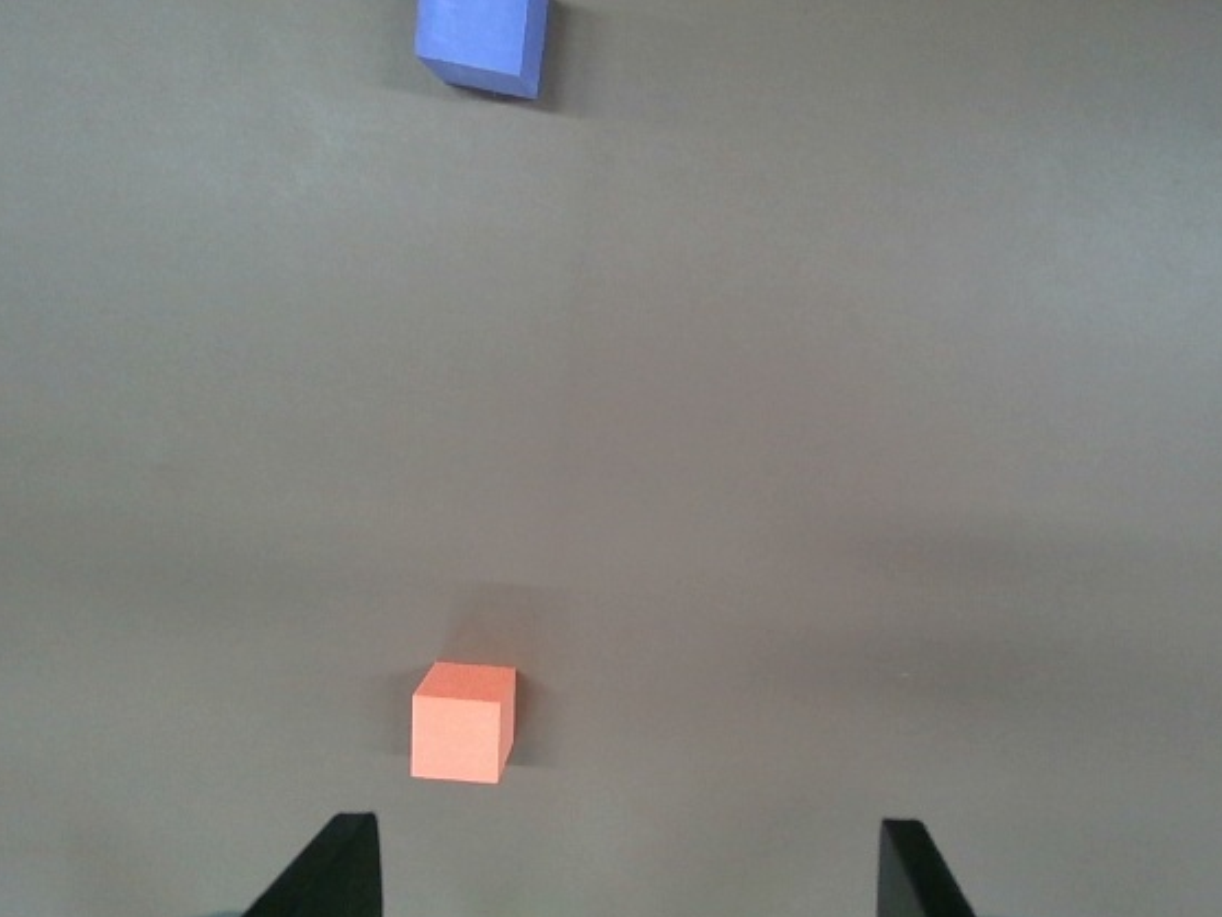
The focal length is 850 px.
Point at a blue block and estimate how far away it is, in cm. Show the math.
Location: (481, 42)
Opposite edges: (415, 48), (542, 48)
Size in pixels = 542 - 415 = 127 px
Real size ≈ 7.2 cm
Depth = focal length × real size / size in pixels = 850 × 7.2 / 127 = 48.2 cm
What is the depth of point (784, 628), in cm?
63.1
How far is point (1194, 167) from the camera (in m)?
0.555
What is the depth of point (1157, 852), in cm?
69.1
